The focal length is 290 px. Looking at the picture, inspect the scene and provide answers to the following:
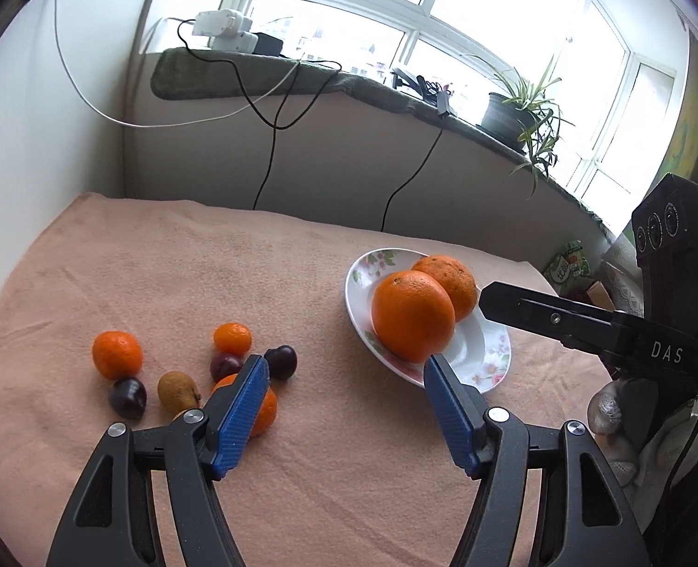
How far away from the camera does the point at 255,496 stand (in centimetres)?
12.4

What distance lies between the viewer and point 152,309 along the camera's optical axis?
0.189m

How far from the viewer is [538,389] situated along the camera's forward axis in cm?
25.7

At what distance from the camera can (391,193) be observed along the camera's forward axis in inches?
19.85

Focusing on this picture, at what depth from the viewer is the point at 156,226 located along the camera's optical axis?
25.5 cm

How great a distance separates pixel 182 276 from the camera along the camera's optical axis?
0.739 ft

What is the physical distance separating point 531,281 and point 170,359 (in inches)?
22.48

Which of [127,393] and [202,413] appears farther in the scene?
[127,393]

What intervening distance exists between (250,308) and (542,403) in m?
0.319

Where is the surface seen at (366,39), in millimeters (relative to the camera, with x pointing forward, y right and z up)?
(877, 78, 1038)

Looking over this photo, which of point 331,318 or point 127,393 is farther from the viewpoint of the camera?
point 331,318

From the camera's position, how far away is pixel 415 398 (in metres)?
0.212

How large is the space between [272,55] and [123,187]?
13.93 inches

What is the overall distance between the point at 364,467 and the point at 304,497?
0.045 m

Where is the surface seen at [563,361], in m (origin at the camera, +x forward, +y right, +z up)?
(0.314, 0.311, -0.113)

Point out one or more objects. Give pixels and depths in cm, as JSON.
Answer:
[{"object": "windowsill", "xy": [306, 77], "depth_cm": 34.2}, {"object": "peach cloth", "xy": [306, 463], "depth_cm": 15.0}]

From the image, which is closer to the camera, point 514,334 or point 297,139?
point 514,334

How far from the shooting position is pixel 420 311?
194 millimetres
